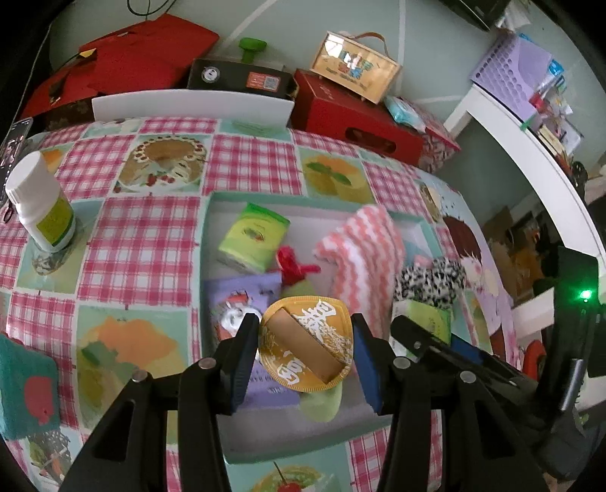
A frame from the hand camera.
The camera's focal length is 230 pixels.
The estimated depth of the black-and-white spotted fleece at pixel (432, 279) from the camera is 20.5 cm.
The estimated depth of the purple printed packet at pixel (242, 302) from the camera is 15.9 cm.
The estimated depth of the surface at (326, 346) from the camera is 10.6 cm.
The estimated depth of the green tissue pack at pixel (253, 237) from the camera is 20.0 cm.
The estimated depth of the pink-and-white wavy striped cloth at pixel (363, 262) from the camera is 20.2 cm.
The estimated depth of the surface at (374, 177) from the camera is 36.3 cm.
